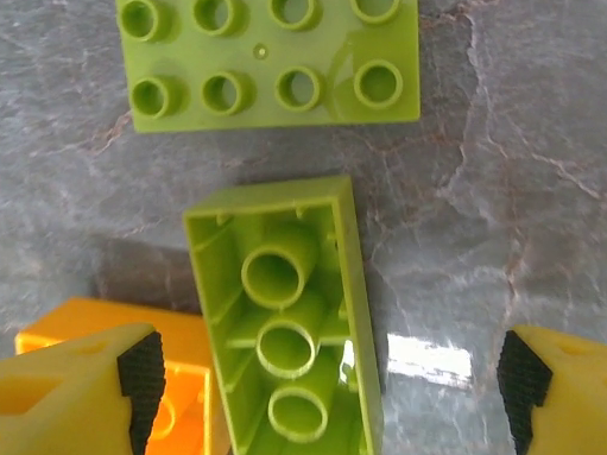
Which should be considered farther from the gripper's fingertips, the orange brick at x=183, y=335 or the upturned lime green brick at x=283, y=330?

the orange brick

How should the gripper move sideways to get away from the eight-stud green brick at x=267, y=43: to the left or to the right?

right

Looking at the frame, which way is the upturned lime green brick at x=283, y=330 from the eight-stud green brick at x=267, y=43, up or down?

down

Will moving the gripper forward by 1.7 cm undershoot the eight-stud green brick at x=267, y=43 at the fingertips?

yes

